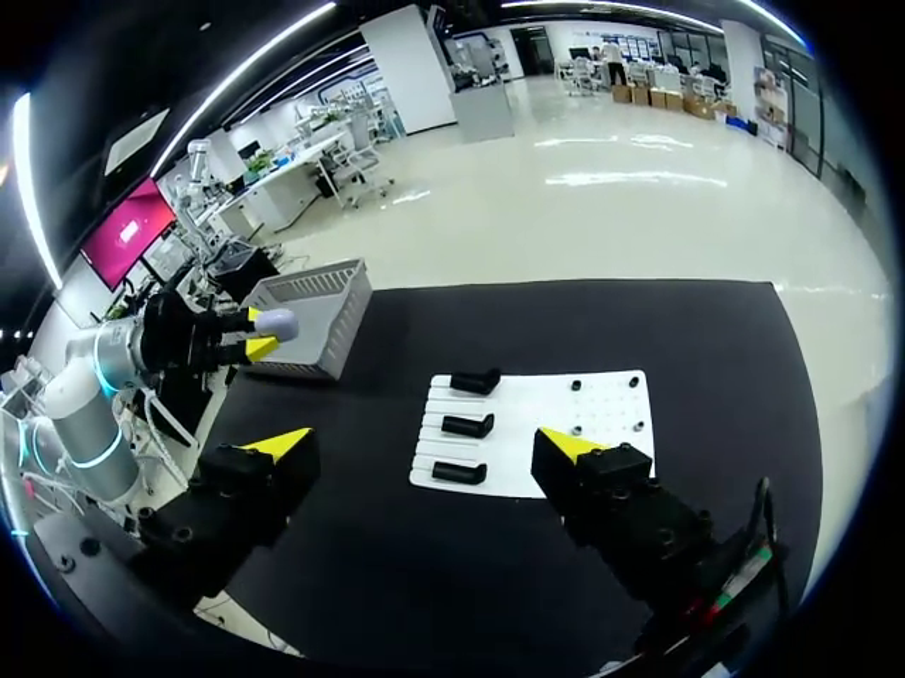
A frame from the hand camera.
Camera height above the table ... 358 mm
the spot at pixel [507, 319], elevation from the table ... 0 mm
